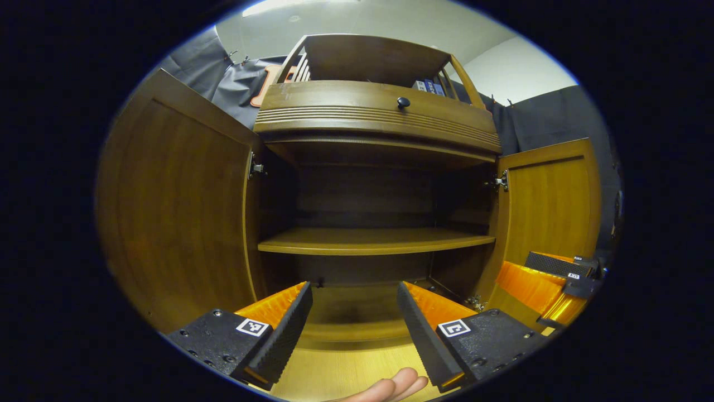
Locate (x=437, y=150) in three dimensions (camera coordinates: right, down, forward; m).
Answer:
(0.162, -0.120, 0.312)

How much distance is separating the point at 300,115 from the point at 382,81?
2.048 ft

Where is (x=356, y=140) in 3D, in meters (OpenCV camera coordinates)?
(0.002, -0.126, 0.292)

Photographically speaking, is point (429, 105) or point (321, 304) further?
point (321, 304)

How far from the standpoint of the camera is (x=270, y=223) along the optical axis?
14.02 inches

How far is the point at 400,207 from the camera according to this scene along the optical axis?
629mm

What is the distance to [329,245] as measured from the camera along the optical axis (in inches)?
11.77

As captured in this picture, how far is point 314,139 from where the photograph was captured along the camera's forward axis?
0.286 m

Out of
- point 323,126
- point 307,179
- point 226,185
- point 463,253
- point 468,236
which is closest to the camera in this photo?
point 226,185

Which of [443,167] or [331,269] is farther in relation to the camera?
[331,269]

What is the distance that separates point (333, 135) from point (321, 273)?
1.853 feet

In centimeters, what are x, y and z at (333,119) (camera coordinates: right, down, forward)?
(-3.8, -16.5, 27.4)

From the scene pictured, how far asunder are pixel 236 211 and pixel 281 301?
184 mm

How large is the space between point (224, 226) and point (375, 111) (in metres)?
0.323

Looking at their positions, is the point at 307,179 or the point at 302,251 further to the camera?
the point at 307,179

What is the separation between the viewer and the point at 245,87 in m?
0.525

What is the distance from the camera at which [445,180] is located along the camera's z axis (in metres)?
0.580

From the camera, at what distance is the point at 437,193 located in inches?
25.03

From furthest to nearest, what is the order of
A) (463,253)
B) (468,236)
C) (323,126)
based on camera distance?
(463,253), (468,236), (323,126)

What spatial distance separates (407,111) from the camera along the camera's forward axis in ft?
0.950

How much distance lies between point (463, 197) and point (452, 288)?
0.343 m

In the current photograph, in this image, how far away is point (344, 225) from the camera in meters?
0.620

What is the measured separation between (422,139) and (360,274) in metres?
0.571
